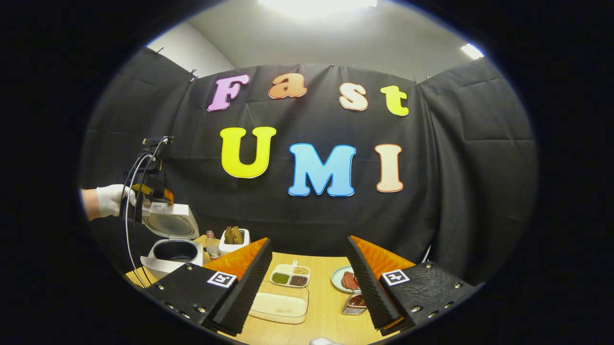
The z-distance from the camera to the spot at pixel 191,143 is 761 millimeters.
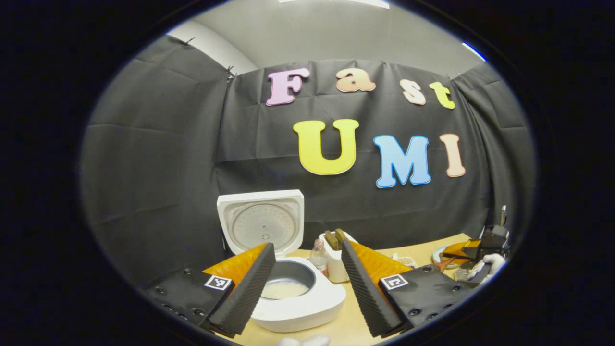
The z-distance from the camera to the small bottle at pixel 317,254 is 487 millimeters.
